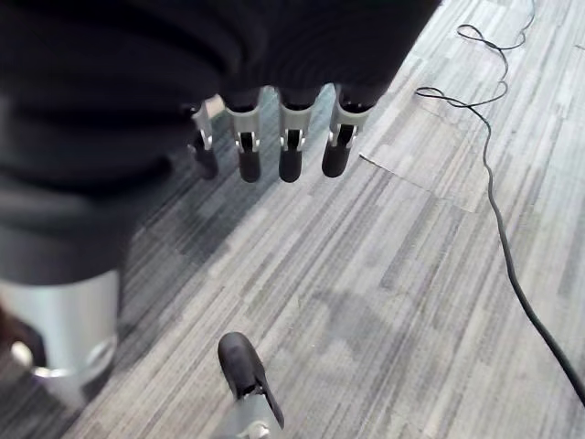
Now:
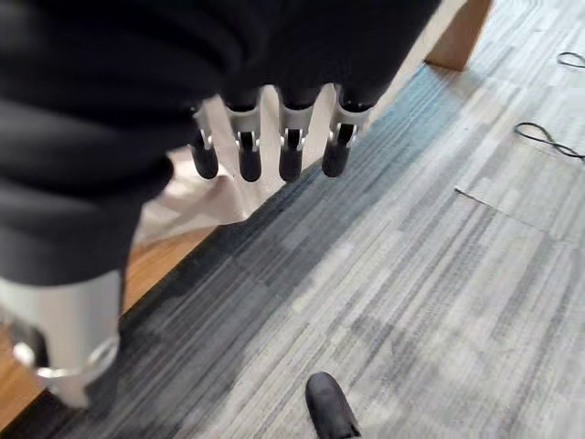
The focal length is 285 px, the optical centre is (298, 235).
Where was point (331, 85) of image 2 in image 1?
on the gripper
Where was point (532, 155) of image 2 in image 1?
on the gripper
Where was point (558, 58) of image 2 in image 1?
on the gripper
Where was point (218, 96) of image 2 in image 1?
on the gripper
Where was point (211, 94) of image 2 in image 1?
on the gripper
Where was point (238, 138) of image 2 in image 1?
on the gripper
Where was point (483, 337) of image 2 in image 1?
on the gripper
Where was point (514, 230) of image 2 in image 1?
on the gripper
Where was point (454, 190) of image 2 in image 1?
on the gripper
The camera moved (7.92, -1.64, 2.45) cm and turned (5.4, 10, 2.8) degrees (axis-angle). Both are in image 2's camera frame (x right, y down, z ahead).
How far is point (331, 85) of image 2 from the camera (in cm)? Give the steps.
In image 1: it moves with the camera, so can't triangulate
Depth by eye ~ 8.1 cm
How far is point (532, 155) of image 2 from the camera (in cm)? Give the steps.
In image 1: it moves with the camera, so can't triangulate
Depth by eye ~ 5.4 cm
